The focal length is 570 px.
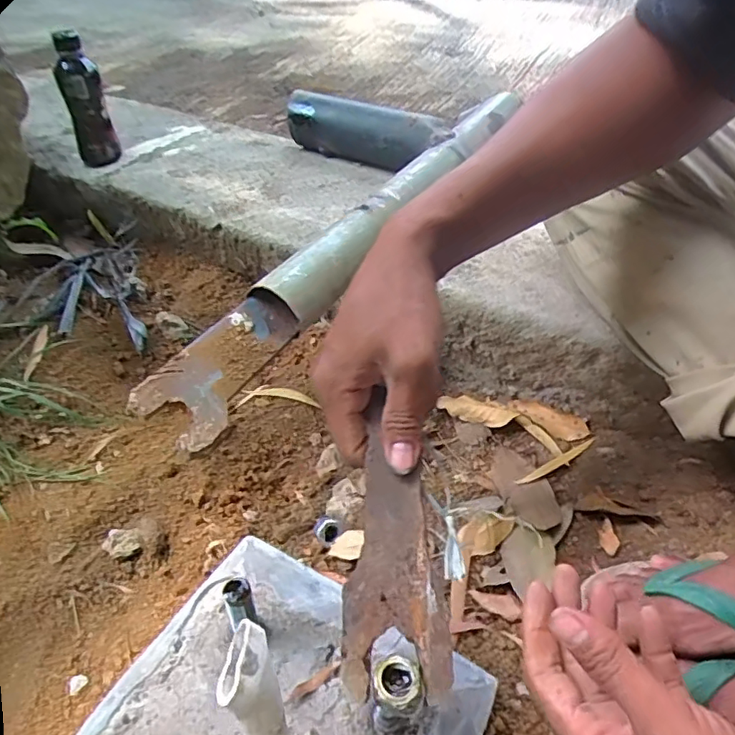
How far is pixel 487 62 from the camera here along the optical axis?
127.2 cm

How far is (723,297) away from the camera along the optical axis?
403 mm

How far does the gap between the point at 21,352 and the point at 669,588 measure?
0.621 meters

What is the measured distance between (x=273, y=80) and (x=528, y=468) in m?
1.007

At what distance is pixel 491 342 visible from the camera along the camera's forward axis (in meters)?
0.560

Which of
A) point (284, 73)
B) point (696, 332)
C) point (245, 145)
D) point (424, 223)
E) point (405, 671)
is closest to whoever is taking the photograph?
point (405, 671)

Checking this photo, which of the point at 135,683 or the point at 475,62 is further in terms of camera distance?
the point at 475,62

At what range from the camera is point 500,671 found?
0.398m

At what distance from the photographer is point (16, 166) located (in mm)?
673

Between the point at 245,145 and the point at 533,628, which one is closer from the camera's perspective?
the point at 533,628

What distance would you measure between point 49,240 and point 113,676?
20.95 inches

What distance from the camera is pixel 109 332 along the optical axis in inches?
24.59

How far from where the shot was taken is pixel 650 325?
1.486 feet

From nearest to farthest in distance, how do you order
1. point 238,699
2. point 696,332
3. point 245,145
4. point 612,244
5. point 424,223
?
1. point 238,699
2. point 424,223
3. point 696,332
4. point 612,244
5. point 245,145

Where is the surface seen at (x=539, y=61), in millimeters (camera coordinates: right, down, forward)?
(378, -674, 1259)

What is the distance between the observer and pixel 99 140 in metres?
0.718

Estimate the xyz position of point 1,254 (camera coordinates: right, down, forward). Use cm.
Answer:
(-43.1, -13.2, 67.3)

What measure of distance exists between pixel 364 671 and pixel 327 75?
47.57 inches

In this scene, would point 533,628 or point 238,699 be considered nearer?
point 238,699

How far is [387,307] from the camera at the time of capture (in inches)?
12.66

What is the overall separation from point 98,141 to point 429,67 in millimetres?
802

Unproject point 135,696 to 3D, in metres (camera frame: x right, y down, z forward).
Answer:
(-0.136, 0.192, 0.334)

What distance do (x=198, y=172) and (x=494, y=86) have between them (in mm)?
740
